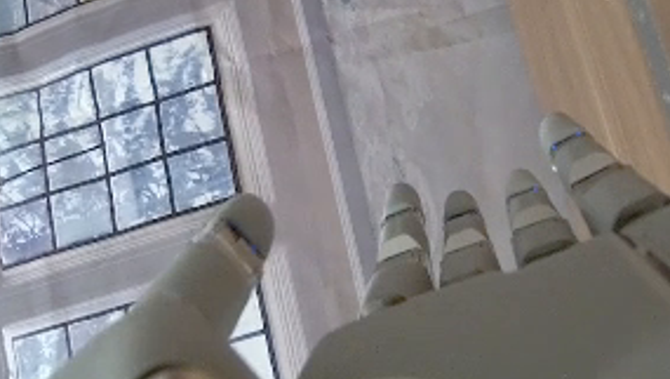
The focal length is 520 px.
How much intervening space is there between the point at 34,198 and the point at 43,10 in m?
0.190

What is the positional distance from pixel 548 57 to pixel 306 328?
0.317 metres

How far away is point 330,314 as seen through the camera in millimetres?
510

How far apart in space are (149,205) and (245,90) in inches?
5.68

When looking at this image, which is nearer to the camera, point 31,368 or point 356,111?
point 356,111

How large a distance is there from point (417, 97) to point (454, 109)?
39 mm

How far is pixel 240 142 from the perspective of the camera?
536 millimetres

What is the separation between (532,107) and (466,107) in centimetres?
6.5

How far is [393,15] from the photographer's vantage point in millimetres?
519

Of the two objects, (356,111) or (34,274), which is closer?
(356,111)

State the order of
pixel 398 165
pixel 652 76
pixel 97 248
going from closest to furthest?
pixel 652 76 → pixel 398 165 → pixel 97 248

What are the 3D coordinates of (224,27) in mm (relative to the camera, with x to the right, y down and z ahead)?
(-111, -156, 549)

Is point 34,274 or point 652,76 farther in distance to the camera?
point 34,274

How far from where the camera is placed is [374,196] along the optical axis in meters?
0.509

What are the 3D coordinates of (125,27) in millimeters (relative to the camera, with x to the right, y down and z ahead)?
(-218, -160, 576)

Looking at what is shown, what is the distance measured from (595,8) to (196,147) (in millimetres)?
395

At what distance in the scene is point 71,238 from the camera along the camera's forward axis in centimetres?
57.8

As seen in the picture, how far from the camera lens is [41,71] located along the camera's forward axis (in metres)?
0.602

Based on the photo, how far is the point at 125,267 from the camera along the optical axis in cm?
55.9

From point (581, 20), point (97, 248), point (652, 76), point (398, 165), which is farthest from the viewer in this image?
point (97, 248)

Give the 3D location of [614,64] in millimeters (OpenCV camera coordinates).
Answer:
(161, -66, 279)

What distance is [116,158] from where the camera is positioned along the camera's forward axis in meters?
0.569

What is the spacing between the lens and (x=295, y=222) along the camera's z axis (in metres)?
0.520
